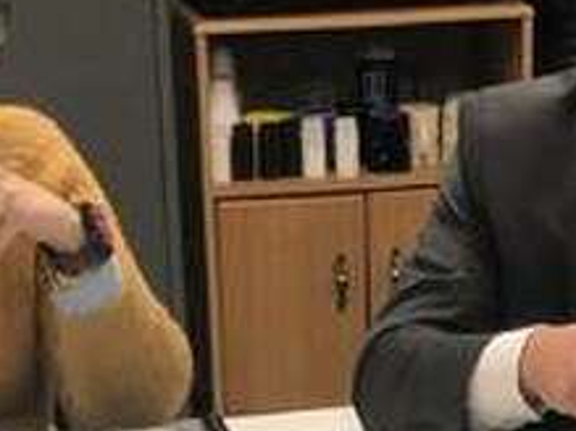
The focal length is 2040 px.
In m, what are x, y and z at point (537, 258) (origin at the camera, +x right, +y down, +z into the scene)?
(0.25, 0.04, 1.99)

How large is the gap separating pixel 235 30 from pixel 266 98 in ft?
1.33

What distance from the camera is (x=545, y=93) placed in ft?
6.70

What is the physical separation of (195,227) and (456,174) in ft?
5.80

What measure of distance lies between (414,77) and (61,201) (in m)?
2.01

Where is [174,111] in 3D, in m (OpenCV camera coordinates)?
(-0.20, -0.19, 3.68)

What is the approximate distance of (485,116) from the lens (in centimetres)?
203

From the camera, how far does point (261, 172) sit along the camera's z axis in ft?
11.9

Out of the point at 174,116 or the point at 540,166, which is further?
the point at 174,116

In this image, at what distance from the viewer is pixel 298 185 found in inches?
143

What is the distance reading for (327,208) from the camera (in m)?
3.63

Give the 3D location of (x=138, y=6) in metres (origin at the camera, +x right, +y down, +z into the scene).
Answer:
(-0.26, -0.36, 3.56)

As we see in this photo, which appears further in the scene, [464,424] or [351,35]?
[351,35]

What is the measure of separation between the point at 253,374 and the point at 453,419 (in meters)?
1.90

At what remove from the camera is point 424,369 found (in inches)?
73.4

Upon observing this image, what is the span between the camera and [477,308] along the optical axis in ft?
6.60

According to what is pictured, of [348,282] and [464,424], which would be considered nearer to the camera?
[464,424]

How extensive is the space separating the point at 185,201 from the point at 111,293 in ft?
5.72

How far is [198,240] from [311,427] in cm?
179

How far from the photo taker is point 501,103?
204 cm

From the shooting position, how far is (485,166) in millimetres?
2017
